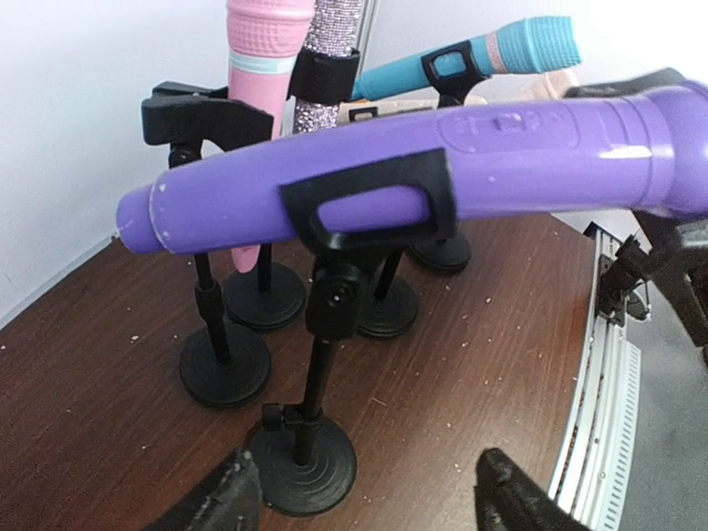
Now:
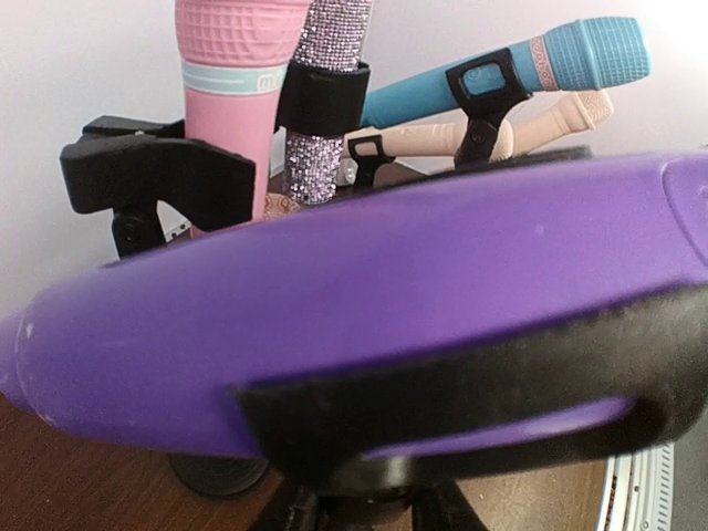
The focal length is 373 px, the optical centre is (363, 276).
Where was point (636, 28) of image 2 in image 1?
[569, 25]
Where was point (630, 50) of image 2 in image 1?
[562, 42]
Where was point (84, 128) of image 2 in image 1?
[154, 89]
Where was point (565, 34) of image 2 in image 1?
[512, 30]
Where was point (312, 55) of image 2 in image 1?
[316, 44]
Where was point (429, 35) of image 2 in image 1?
[434, 19]
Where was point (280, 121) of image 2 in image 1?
[291, 91]
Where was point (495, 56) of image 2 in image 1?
[458, 47]
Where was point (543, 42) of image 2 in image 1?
[496, 36]
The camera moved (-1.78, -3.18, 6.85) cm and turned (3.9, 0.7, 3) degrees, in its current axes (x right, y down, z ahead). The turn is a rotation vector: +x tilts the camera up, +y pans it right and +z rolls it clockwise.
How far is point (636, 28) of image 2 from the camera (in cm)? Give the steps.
In image 1: (569, 25)
Lens distortion: too large to triangulate
Depth by eye ≈ 13.3 cm
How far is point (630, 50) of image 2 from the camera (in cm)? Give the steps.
In image 1: (562, 42)
Lens distortion: too large to triangulate
Depth by eye ≈ 14.0 cm
